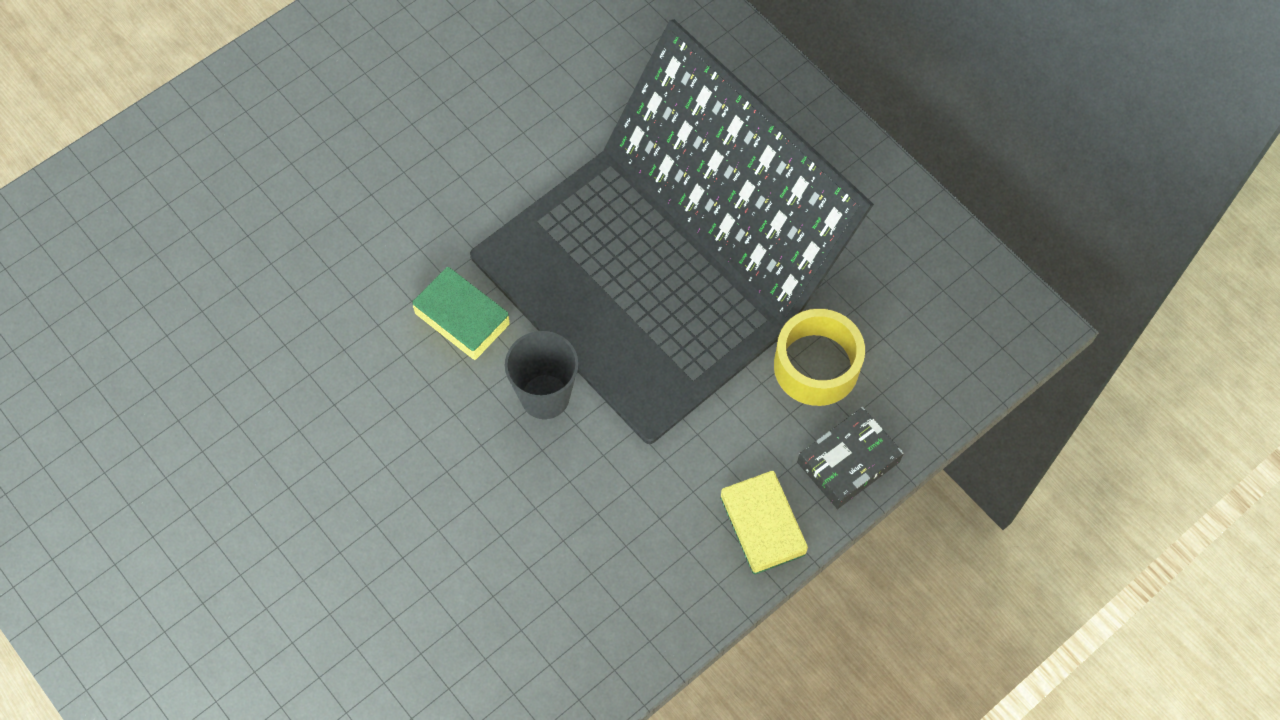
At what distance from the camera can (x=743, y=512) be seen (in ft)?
5.484

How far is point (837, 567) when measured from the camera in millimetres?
2605

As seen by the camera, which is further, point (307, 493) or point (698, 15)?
point (698, 15)

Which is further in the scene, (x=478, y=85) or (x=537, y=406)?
(x=478, y=85)

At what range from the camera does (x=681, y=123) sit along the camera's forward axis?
5.837 ft

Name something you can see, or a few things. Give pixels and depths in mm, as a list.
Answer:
- cup [542,372]: 1751 mm
- sponge [763,522]: 1667 mm

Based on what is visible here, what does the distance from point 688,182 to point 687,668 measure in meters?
0.539

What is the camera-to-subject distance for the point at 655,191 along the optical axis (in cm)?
183.5

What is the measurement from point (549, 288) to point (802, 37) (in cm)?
59.9

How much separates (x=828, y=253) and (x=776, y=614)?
1.011 m

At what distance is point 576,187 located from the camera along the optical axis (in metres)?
1.845

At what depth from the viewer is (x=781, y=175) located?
1713 millimetres

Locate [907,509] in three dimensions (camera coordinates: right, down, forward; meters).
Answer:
(0.440, 0.246, 2.647)

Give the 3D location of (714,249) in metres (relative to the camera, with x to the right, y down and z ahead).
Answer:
(0.084, -0.124, 1.805)

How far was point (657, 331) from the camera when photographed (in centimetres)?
177.0

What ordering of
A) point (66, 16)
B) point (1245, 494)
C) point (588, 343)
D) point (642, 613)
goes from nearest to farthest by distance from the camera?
point (1245, 494) → point (642, 613) → point (588, 343) → point (66, 16)

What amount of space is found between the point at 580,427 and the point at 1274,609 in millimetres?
1414

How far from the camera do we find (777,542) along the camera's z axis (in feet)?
5.442
